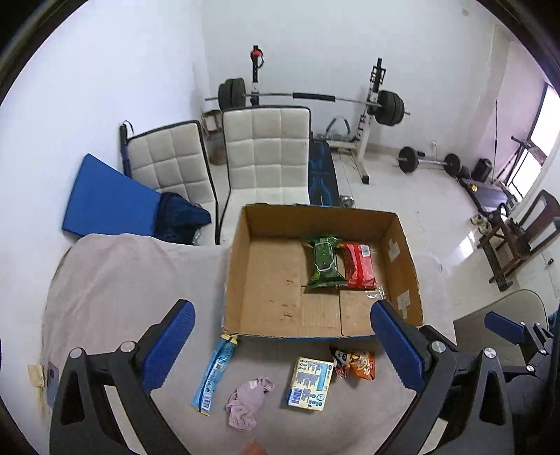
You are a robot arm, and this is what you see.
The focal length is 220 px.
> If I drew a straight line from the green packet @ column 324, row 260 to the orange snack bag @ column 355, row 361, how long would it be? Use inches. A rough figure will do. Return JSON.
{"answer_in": 8}
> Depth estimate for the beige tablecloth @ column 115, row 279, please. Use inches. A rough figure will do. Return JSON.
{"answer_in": 16}
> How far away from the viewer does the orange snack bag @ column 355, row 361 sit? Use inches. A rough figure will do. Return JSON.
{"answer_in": 12}
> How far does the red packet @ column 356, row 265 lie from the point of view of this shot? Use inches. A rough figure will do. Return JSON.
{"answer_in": 16}
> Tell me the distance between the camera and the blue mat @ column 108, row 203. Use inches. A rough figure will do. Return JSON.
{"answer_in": 23}
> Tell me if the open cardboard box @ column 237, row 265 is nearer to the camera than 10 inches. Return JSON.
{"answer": false}
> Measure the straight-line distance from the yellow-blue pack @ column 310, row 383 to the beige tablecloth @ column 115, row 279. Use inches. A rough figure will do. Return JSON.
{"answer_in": 19}
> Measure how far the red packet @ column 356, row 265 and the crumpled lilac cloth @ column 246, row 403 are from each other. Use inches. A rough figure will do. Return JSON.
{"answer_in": 13}
